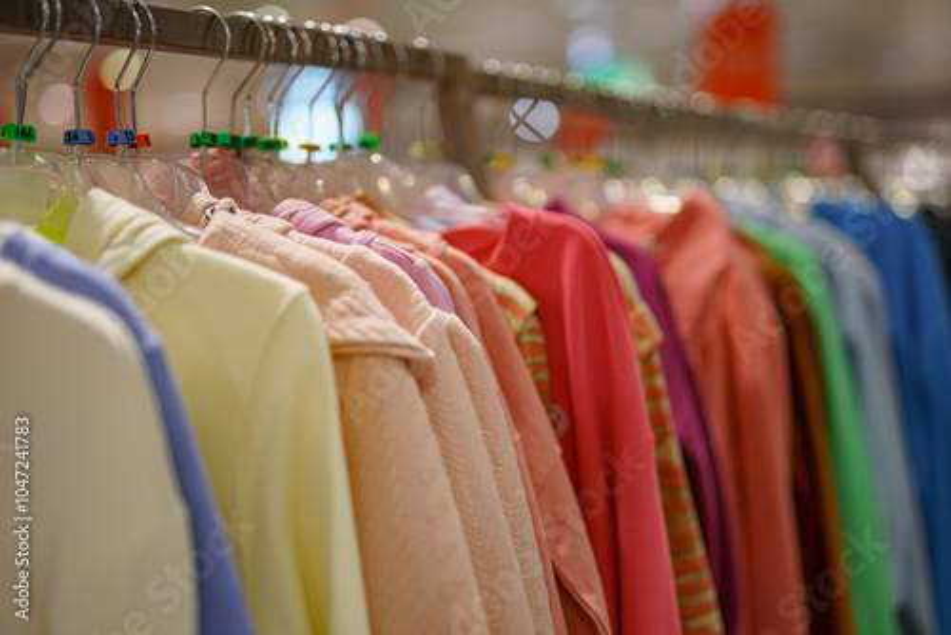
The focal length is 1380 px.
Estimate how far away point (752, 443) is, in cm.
108.7
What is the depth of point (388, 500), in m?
0.722
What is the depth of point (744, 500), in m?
1.109
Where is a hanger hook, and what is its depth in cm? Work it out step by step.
Pixel: (354, 73)
Edge pixels: (339, 153), (349, 27)
Size in the image = √((349 - 339)² + (153 - 27)²) = 126 px
Actual size ≈ 9.0 cm
Depth = focal length · actual size / size in the image = 1380 · 9.0 / 126 = 98.6 cm
